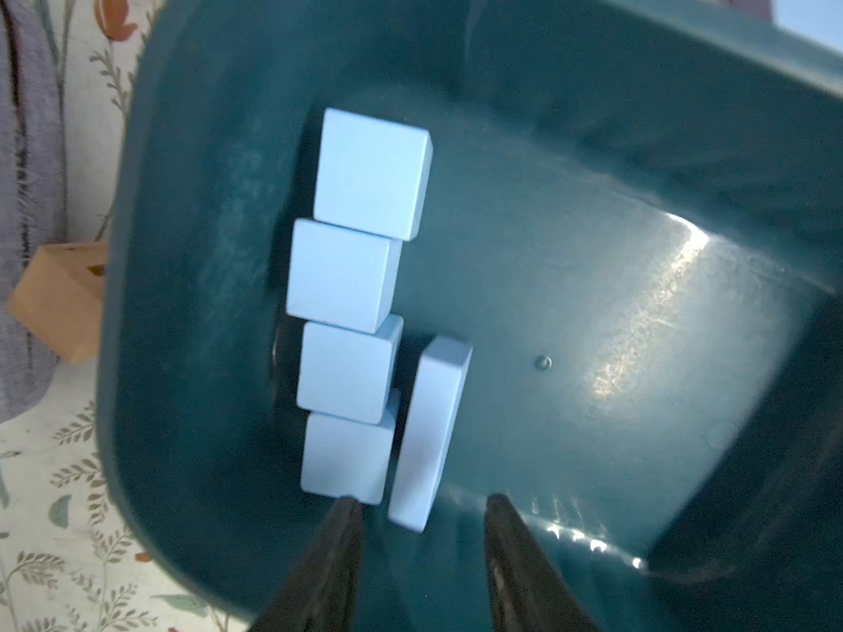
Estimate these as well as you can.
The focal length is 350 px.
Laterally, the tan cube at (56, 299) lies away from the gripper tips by 125 mm to the left.
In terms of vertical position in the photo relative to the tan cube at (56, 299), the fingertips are further down.
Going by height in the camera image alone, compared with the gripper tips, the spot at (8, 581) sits lower.
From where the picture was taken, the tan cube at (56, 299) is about 118 mm away.
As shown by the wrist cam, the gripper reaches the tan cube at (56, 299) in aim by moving up.
